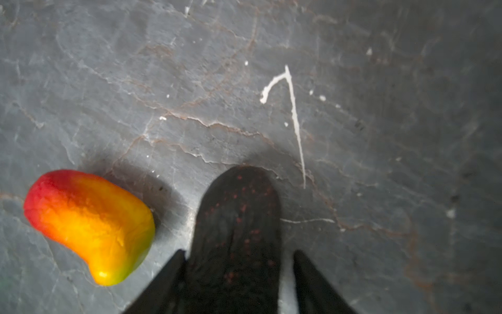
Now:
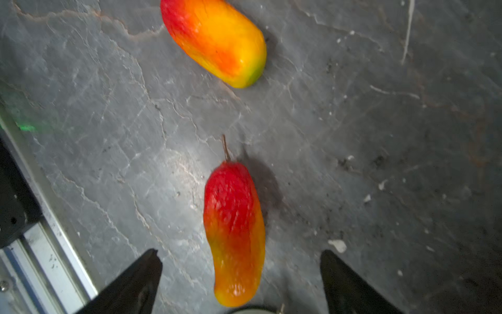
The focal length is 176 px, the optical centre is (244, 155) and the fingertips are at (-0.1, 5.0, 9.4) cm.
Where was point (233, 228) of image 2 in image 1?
out of view
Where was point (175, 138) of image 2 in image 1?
[93, 310]
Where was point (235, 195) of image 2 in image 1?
out of view
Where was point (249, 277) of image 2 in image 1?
out of view
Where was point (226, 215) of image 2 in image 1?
out of view
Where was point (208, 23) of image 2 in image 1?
[66, 232]
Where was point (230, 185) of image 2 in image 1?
out of view
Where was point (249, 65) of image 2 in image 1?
[115, 270]
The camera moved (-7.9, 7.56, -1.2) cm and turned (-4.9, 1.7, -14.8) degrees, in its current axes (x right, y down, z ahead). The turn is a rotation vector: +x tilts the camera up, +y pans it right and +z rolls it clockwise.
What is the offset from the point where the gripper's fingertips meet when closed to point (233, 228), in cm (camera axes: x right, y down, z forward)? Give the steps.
Match in image 1: out of view, so can't triangulate
Depth by eye ≈ 10.4 cm
Right of the camera ≈ -0.7 cm
Down from the camera ≈ 4.0 cm
Offset = (right, down, depth) - fingertips = (-0.7, 4.0, 10.4) - (-0.1, 5.0, 9.4) = (-0.6, -1.0, 1.0) cm
Between the fingers? maybe
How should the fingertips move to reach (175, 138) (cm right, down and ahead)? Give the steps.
Match in image 1: (93, 310)
Lens distortion: small
Corrected for the turn = (93, 310) rotated by (4.9, -1.7, 14.8) degrees = (61, 247)
Shift in x = 61 - 175 = -114 px
Pixels from centre = 61 - 244 = -183 px
Depth = (focal length × move right - pixels from centre × move ahead) / shift = (176 × (-7.9) - (-183) × (-1.2)) / (-114) = (-1390.4 - 219.6) / (-114) = -1610 / (-114) = 14.1 cm
Right of the camera = (x - centre x) × depth / focal length = (175 - 244) × 14.1 / 176 = -5.5 cm
Down from the camera = (y - centre y) × depth / focal length = (138 - 155) × 14.1 / 176 = -1.4 cm
Offset = (right, down, depth) - fingertips = (-5.5, -1.4, 14.1) - (-0.1, 5.0, 9.4) = (-5.4, -6.4, 4.7) cm
Between the fingers? no
